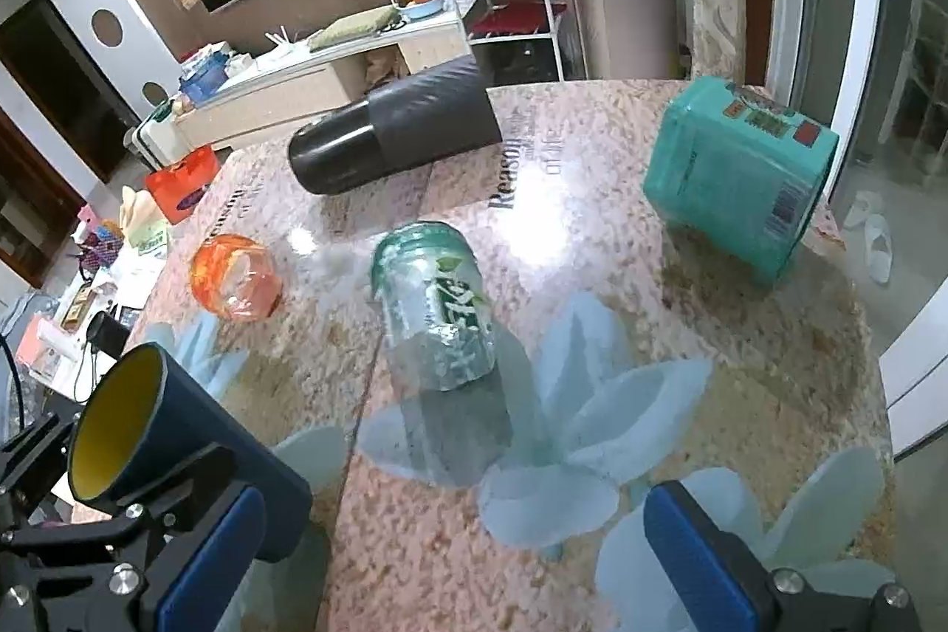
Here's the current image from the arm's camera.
Should the camera swing left or right to bring the teal tin located at [737, 170] toward the centre of the view?
A. left B. right
Answer: B
If an object sitting exactly at the photo's centre swapped places with the teal tin located at [737, 170], which way would that object move, left or right?
A. left B. right
Answer: B
